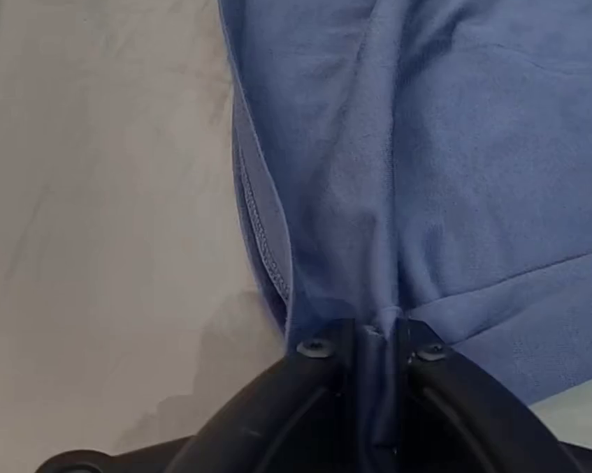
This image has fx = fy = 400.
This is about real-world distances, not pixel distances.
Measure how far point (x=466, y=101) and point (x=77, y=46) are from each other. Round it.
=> 20 cm
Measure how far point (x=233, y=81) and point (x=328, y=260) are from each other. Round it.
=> 9 cm
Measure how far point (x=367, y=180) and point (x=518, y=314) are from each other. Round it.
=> 7 cm
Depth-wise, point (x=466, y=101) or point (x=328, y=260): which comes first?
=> point (x=328, y=260)
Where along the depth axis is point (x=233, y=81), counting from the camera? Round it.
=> 16 cm
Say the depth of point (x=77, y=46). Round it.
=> 17 cm
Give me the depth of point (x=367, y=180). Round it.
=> 13 cm
